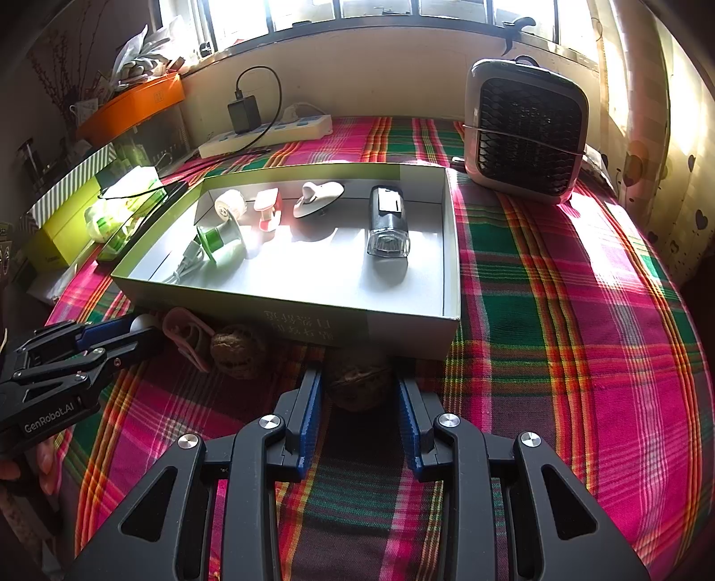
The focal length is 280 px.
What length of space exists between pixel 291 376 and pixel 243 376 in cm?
2.5

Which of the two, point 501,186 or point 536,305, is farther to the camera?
point 501,186

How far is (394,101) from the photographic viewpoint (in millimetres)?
421

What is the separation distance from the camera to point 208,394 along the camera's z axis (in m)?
0.130

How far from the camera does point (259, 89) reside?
422 millimetres

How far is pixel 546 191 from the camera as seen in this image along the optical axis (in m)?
0.197

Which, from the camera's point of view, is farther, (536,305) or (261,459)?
(536,305)

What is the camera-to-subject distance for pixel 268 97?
0.435m

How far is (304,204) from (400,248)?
86 mm

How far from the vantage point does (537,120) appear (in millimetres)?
155

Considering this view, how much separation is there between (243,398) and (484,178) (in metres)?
0.263

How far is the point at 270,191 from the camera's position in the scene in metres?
0.215

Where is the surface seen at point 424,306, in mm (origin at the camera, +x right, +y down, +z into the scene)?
(39, 4, 152)

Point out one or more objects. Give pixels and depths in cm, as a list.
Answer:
- white power strip [271, 136]: 37.8 cm
- walnut [357, 386]: 10.5 cm
- small fan heater [527, 130]: 16.6 cm

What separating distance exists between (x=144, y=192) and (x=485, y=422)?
46.0 centimetres

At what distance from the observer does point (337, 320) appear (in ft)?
0.389

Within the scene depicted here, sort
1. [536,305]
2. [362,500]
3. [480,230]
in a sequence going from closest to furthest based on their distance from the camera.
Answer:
[362,500]
[536,305]
[480,230]

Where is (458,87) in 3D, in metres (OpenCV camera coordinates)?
(0.189, -0.391, 0.368)
